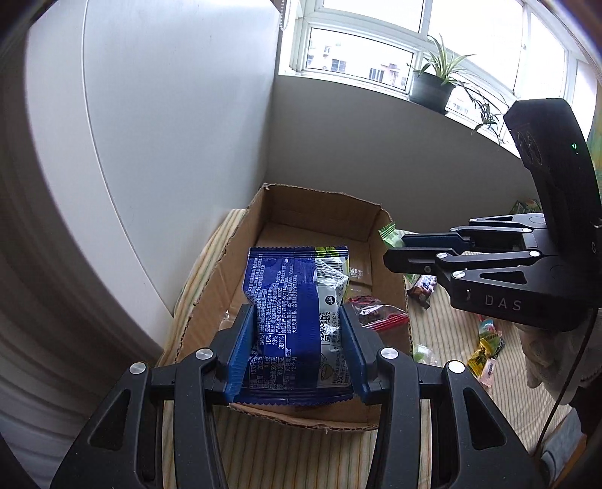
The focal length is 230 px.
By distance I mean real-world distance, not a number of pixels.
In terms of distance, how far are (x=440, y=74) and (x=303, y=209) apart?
2.163 feet

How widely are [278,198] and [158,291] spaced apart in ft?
0.63

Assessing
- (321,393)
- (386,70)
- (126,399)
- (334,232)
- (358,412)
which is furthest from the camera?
(386,70)

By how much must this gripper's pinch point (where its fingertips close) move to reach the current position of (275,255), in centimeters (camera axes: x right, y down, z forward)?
(-1.3, -3.1, 1.5)

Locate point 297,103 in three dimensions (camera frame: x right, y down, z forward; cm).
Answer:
(0.2, -42.2, 57.2)

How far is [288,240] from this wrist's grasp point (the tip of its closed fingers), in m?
0.18

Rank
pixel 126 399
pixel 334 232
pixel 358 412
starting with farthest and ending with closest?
pixel 334 232
pixel 358 412
pixel 126 399

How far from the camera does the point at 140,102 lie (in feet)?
0.34

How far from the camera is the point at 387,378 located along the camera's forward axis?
6.7 centimetres

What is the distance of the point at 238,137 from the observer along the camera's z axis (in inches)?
13.80

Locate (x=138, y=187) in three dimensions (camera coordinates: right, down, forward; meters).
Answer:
(-0.110, -0.043, 0.129)

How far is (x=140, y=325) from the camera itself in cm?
13.5

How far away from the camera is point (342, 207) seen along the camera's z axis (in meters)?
0.30

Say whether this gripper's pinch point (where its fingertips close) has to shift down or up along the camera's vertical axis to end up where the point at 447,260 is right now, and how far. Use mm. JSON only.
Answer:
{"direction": "up", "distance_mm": 29}

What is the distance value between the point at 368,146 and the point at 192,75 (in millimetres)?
610

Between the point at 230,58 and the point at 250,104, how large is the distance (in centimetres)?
15.1

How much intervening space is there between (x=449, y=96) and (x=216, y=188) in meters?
0.76

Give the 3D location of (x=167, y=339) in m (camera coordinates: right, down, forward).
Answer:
(-0.118, 0.082, 0.178)

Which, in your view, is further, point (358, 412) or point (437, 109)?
point (437, 109)

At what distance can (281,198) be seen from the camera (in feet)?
1.00

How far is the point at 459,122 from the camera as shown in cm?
53.9

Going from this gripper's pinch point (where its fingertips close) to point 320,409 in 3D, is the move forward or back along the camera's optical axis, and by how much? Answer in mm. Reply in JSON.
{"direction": "forward", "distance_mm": 29}

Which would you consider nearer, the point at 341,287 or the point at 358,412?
the point at 341,287

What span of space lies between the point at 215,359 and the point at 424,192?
2.840ft

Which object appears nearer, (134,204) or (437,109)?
(134,204)

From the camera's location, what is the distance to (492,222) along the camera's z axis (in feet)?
0.44

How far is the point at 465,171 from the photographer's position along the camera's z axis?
0.65 meters
